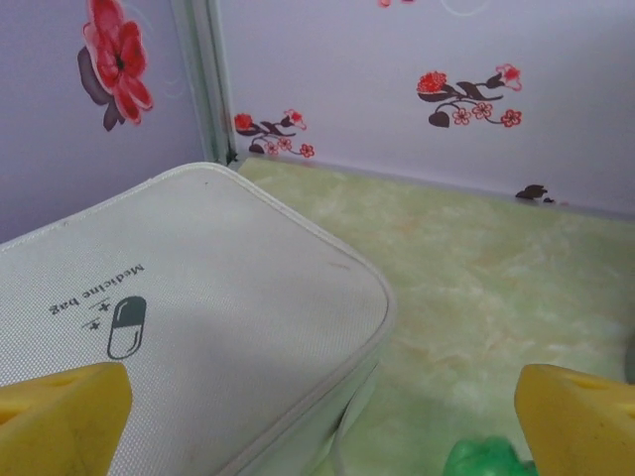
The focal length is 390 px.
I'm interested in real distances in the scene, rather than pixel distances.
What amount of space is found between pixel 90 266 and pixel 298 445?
0.525 ft

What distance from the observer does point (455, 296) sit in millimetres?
338

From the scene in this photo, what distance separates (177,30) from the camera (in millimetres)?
421

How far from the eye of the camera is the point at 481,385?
0.914 feet

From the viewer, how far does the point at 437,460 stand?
0.793 feet

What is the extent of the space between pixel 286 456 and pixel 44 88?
0.313m

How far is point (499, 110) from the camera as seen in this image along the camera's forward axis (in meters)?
0.416

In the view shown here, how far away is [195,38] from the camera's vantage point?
436mm

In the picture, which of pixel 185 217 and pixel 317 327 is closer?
pixel 317 327

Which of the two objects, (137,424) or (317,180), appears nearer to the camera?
(137,424)

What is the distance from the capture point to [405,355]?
295 mm

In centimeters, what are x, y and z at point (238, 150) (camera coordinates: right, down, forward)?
(-11.0, -12.2, 54.3)

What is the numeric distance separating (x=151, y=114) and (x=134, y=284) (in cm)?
25.4

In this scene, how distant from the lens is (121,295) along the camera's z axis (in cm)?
21.9

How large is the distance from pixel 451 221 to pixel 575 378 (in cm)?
34.6

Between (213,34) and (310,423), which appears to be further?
(213,34)

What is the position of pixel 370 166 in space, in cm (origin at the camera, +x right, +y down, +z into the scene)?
(6.9, -9.2, 50.4)

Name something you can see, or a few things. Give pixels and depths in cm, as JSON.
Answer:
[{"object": "white case", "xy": [199, 297], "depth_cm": 21.8}, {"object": "green bottle", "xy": [481, 459], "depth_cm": 19.4}]
